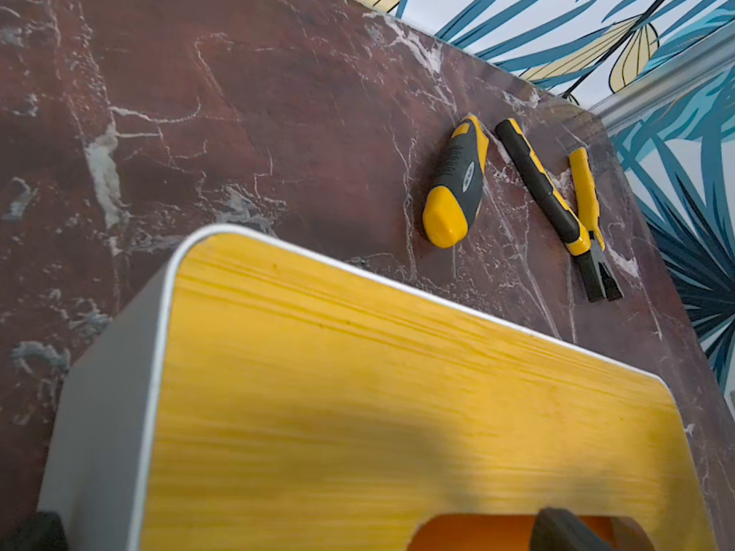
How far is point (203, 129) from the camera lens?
21.8 cm

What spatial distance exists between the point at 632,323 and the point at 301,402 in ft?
1.575

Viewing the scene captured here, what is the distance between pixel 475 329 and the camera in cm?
13.7

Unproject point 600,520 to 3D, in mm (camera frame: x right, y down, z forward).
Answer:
(66, 66, 156)

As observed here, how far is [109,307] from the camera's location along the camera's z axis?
16.3cm

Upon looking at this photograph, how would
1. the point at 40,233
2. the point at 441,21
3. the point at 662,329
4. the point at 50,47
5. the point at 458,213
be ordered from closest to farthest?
1. the point at 40,233
2. the point at 50,47
3. the point at 458,213
4. the point at 441,21
5. the point at 662,329

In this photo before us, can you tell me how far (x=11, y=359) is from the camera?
0.137 m

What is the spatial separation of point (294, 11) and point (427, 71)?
13.3 centimetres

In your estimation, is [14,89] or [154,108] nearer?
[14,89]

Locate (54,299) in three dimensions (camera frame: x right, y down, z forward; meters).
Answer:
(-0.105, 0.008, 0.151)

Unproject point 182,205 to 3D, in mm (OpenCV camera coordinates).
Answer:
(-79, -28, 197)

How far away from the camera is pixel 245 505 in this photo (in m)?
0.077

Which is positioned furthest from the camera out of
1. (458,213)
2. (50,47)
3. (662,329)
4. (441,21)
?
(662,329)

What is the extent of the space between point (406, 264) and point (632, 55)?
510 mm

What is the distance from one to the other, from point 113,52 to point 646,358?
0.492m

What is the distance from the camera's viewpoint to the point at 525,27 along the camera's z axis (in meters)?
0.510

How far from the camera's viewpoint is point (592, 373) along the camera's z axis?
0.178 metres

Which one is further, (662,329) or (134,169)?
(662,329)

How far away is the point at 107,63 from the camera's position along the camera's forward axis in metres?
0.193

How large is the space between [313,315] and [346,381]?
1.4cm

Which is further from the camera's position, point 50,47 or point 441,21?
point 441,21

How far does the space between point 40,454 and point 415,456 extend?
112mm

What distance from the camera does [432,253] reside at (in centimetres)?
31.3
